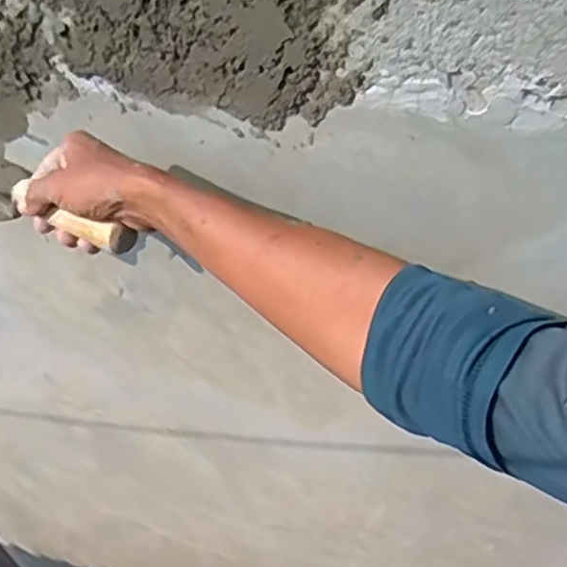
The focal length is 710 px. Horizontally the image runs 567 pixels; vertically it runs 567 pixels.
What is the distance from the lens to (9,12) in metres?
0.592

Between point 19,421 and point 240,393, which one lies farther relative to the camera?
point 19,421

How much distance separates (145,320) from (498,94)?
494 mm

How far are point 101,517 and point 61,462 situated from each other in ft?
0.636

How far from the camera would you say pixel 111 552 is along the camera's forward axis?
1.475 meters

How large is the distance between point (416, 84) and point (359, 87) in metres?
0.043

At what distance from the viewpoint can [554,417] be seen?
0.322 metres

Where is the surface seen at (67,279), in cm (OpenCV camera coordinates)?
(-25.4, -0.4, 82.8)

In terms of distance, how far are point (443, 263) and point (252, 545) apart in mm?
779

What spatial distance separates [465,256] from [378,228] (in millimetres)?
79

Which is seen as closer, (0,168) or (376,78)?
(376,78)

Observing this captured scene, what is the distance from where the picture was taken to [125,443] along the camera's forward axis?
1.104 meters

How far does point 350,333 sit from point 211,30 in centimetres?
26.3

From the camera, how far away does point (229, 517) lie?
1.168 metres

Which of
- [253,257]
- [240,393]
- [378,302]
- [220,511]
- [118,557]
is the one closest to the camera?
[378,302]

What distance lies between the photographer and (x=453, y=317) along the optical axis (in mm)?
392

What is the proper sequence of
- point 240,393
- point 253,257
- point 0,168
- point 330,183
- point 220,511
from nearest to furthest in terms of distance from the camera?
point 253,257 → point 330,183 → point 0,168 → point 240,393 → point 220,511

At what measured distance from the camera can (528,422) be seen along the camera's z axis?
33.3 cm

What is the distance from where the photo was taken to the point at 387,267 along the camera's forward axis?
439 millimetres

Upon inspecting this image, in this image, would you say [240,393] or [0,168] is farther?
[240,393]

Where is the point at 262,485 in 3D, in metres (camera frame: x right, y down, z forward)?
(-0.031, 0.304, 1.046)

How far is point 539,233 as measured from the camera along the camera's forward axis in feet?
1.876

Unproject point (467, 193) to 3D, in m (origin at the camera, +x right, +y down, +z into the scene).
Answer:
(0.147, -0.071, 0.570)
